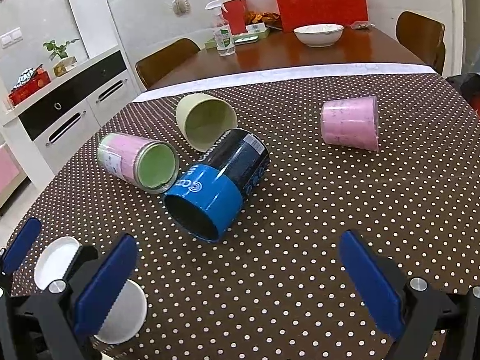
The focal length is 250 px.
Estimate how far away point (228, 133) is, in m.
0.276
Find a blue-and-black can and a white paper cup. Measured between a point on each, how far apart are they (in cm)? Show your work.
Blue-and-black can: at (205, 201), depth ≈ 21.3 cm
White paper cup: at (55, 260), depth ≈ 14.8 cm
Difference across the image ≈ 12.3 cm
Depth difference = 21.3 - 14.8 = 6.5 cm
Straight-line distance = √(difference across the image² + depth difference²) = √(12.3² + 6.5²) = 13.9 cm
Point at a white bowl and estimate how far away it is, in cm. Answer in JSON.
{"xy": [323, 35], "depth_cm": 67.8}
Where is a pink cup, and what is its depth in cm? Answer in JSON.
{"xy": [349, 122], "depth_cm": 27.2}
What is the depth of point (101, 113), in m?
1.374
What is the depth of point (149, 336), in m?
0.172
